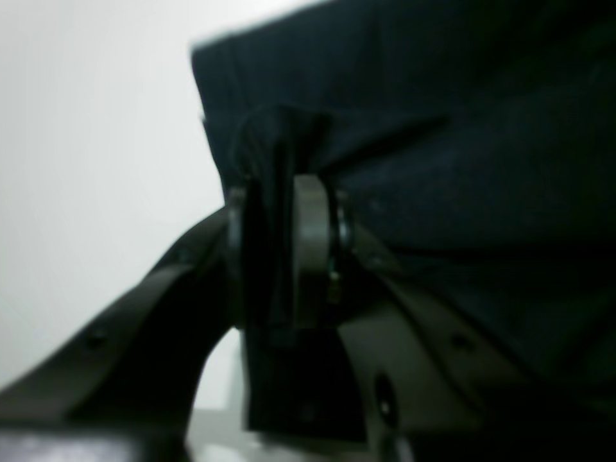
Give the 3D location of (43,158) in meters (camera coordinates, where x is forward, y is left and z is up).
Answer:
(0.211, 0.169, 0.046)

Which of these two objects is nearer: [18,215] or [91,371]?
[91,371]

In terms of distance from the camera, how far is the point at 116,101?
0.633ft

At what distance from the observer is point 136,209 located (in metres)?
0.186

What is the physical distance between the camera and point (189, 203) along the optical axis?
0.576ft

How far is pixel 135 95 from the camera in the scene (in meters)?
0.189

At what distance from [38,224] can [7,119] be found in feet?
0.261

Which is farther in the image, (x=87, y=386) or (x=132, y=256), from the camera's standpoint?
(x=132, y=256)

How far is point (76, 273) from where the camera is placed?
0.200m

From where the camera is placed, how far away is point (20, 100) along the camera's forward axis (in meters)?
0.220

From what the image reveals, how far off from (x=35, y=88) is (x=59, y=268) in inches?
4.72

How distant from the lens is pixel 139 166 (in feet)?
0.612

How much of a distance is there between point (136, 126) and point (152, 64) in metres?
0.034

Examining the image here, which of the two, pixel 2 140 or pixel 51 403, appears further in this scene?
pixel 2 140

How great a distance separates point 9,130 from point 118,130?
99mm

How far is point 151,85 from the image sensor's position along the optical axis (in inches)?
7.30

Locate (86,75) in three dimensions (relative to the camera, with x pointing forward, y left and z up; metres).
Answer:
(0.202, 0.134, 0.094)

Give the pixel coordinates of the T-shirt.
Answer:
(511, 160)
